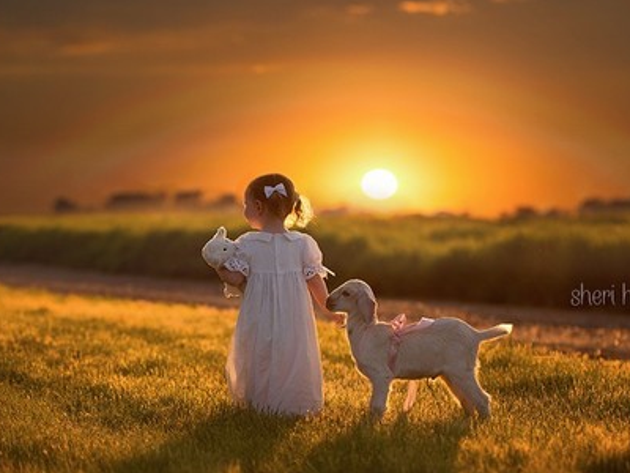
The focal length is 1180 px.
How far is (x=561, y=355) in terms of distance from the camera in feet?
45.0

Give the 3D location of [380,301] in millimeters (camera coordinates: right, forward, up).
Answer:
(1316, 23770, -1315)

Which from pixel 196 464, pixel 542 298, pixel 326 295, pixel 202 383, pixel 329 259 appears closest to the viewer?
pixel 196 464

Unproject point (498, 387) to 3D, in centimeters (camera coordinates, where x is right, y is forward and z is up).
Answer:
(175, 1127, -144)

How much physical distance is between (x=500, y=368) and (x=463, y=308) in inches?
379

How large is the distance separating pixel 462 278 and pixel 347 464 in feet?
54.3

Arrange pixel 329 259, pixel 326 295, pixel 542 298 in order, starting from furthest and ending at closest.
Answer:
pixel 329 259 > pixel 542 298 > pixel 326 295

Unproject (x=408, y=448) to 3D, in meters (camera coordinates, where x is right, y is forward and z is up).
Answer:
(0.60, 7.61, -1.36)

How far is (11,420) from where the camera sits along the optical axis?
9.22 m

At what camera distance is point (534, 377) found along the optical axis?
11487 mm

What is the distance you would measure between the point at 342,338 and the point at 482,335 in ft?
23.1

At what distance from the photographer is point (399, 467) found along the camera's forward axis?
7215 mm

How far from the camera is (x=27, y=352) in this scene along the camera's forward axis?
44.3 feet

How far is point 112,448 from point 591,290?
1488 centimetres

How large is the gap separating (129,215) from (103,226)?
1160 cm

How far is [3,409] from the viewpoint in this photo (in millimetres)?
9692

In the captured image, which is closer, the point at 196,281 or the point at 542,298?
the point at 542,298

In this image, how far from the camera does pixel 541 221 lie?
30909 millimetres

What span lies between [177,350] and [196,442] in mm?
5564

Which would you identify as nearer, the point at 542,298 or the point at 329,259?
the point at 542,298

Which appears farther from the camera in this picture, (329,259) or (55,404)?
(329,259)

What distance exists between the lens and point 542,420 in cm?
922

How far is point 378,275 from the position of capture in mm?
25556
